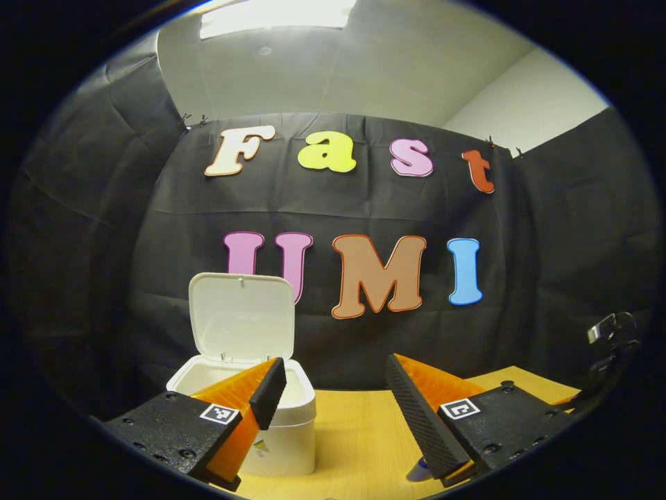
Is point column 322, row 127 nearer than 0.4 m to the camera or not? No
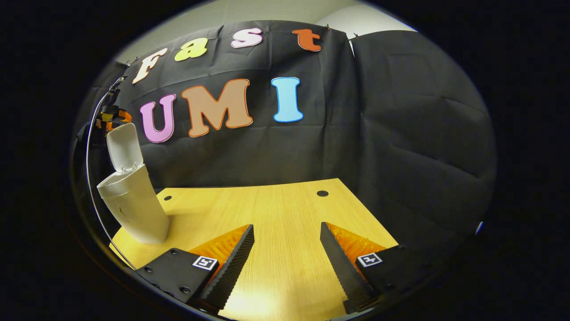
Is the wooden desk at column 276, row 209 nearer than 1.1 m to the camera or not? Yes
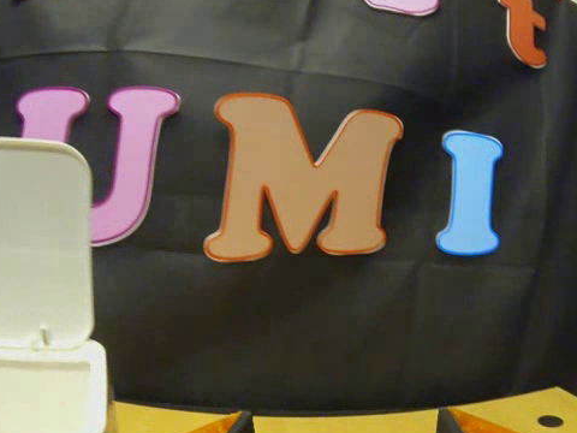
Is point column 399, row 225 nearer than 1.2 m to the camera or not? Yes
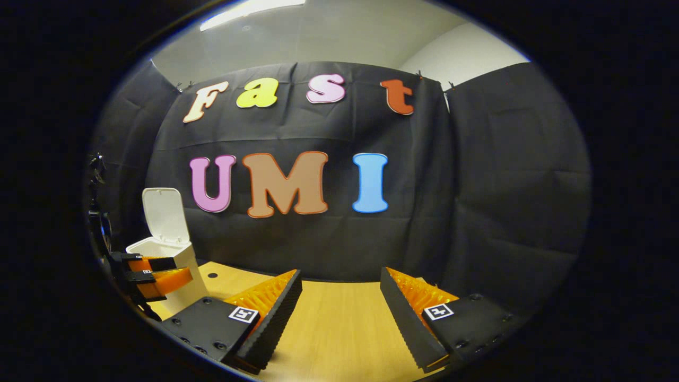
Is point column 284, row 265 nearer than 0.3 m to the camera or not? No
